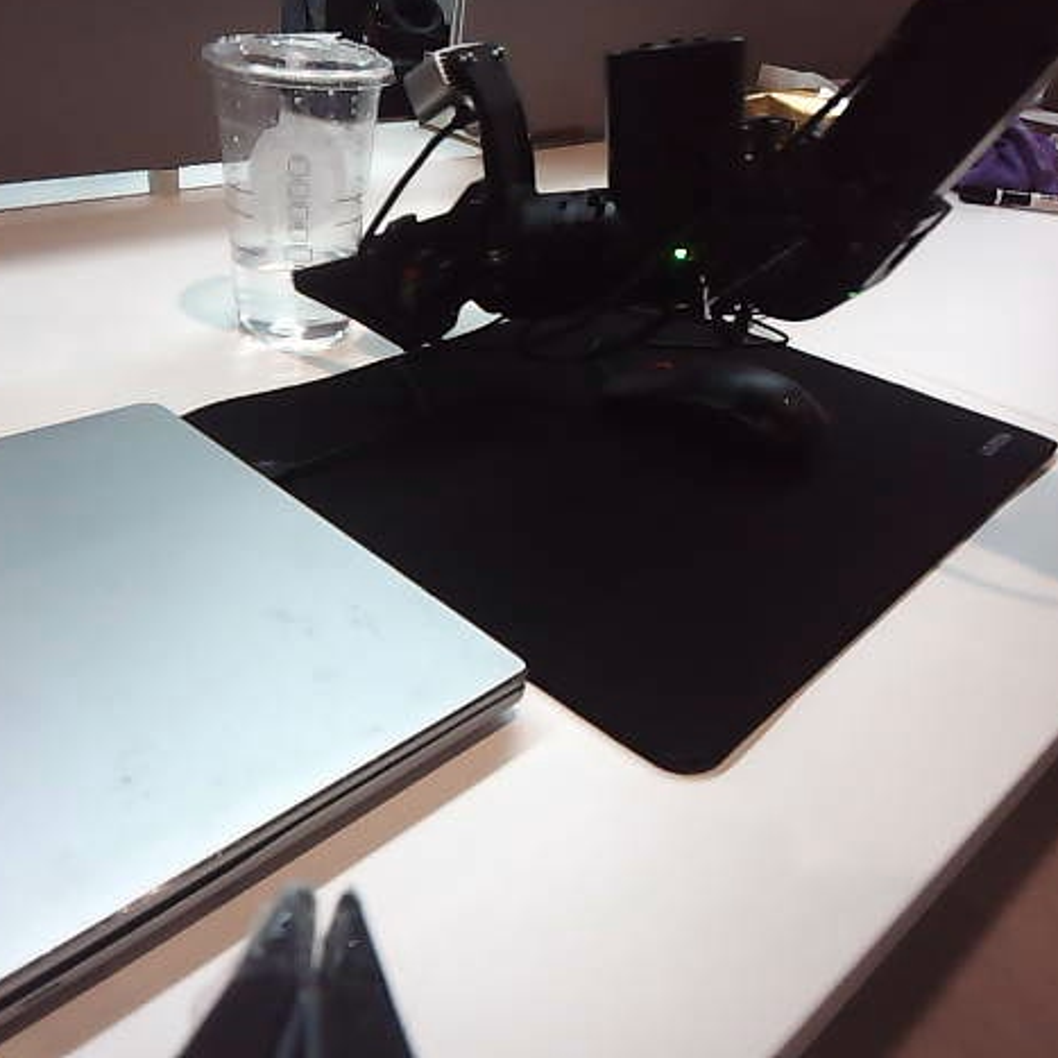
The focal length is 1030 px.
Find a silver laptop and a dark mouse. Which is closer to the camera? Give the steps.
Silver laptop: at (23, 689), depth ≈ 29.3 cm
Dark mouse: at (723, 399), depth ≈ 49.6 cm
Compare the depths: 29.3 < 49.6
Closer: silver laptop
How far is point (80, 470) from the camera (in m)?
0.401
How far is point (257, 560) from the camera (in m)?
0.358
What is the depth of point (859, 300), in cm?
73.0
